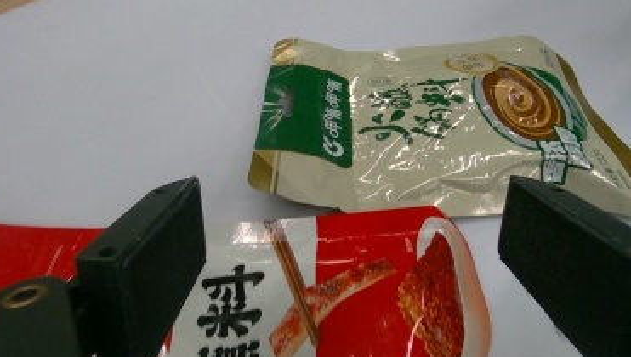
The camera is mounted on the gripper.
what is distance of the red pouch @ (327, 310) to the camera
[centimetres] 13.2 cm
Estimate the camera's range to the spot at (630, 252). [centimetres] 6.3 cm
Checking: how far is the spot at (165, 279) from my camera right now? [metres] 0.077 m
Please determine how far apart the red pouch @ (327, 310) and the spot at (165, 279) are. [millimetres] 70 mm
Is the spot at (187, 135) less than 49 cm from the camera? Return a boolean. True
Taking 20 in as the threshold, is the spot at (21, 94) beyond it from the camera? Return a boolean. False
